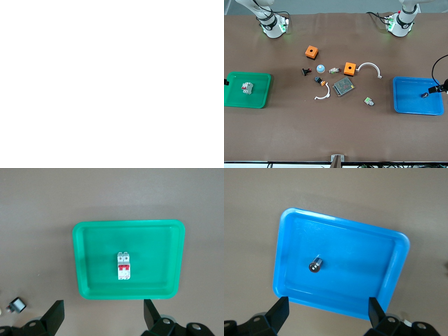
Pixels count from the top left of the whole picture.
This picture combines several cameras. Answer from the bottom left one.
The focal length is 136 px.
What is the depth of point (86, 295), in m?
0.465
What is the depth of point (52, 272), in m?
0.473
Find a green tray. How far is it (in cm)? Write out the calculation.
Pixel: (94, 256)
Edges: (75, 260), (181, 259)
Size in pixels = sqrt((181 - 75)^2 + (260 - 259)^2) = 106 px
Actual size ≈ 33.7 cm
Distance from the camera = focal length * actual size / size in pixels = 136 * 33.7 / 106 = 43.2 cm
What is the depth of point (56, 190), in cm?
39.5
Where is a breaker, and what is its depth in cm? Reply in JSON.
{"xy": [123, 266], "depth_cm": 38.5}
